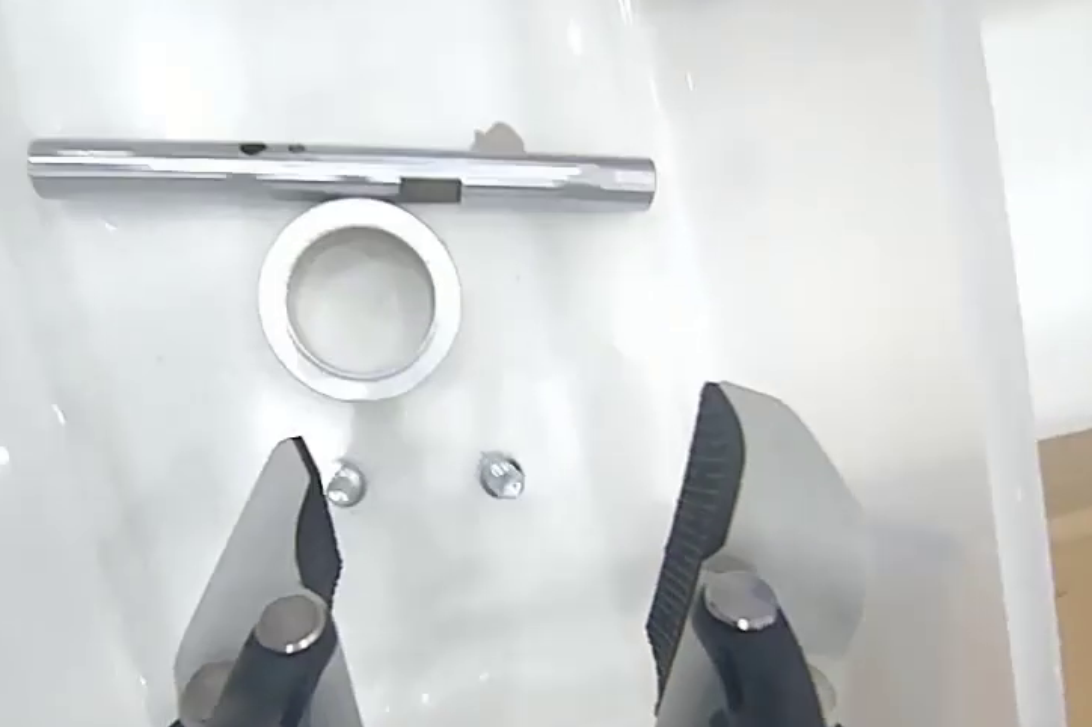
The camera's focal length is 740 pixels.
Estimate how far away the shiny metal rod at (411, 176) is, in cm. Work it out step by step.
Physical size ≈ 15.9 cm
Opposite edges: (28, 165), (654, 183)
Apparent size = √((654 − 28)² + (183 − 165)²) = 626 px
Depth = focal length × physical size / apparent size = 740 × 15.9 / 626 = 18.8 cm
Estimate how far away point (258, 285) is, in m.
0.184
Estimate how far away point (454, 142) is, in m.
0.197
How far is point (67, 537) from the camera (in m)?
0.186
